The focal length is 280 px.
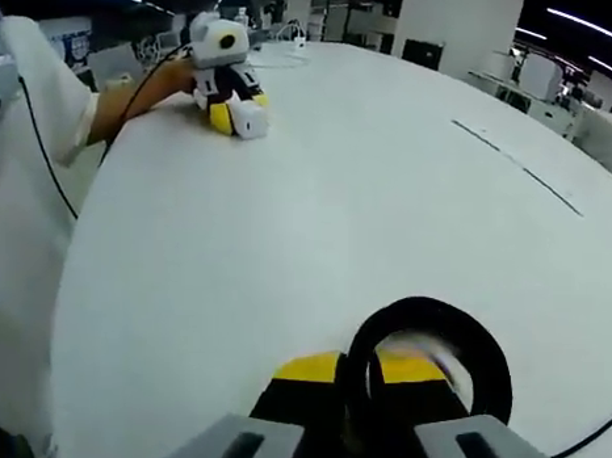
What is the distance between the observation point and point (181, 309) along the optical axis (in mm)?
148

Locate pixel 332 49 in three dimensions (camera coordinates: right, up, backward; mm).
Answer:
(101, 961, -1257)

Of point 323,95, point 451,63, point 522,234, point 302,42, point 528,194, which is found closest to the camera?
point 522,234

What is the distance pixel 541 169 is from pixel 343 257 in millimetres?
424

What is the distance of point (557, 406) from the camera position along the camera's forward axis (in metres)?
0.088

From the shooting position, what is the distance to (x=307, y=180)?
25.2 cm

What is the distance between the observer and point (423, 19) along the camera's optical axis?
226.0 centimetres

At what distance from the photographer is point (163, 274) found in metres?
0.165

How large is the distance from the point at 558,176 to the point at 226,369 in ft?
1.824

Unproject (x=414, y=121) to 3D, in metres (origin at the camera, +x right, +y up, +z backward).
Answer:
(0.175, 0.183, -0.414)

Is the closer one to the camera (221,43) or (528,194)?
(528,194)

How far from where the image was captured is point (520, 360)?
0.389 ft

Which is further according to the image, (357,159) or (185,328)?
(357,159)

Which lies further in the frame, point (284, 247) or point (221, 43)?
point (221, 43)

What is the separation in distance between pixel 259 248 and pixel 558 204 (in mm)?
384

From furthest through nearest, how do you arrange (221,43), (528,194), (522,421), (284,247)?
(221,43) → (528,194) → (284,247) → (522,421)

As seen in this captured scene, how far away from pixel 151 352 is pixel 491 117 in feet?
2.586

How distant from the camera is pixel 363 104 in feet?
1.500

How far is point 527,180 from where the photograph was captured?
0.301 metres

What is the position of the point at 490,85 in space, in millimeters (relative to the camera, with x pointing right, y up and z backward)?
(1815, 1516, -2106)

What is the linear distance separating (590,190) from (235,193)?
61.4cm

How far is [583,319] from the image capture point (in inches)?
5.14

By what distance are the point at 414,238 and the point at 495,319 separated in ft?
0.287
